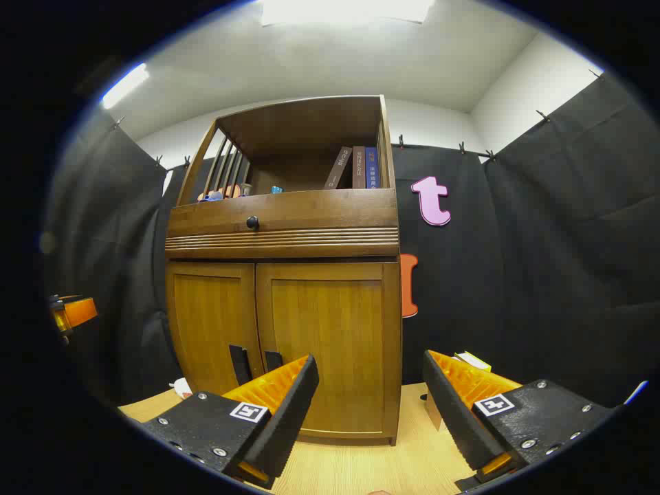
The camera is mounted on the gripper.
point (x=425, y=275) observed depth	103.8cm.
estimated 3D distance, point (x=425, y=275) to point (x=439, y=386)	104.3cm.
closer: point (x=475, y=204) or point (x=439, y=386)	Point (x=439, y=386).
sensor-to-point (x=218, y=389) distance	41.4cm.
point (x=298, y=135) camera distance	79.9cm.
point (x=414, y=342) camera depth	94.8cm.
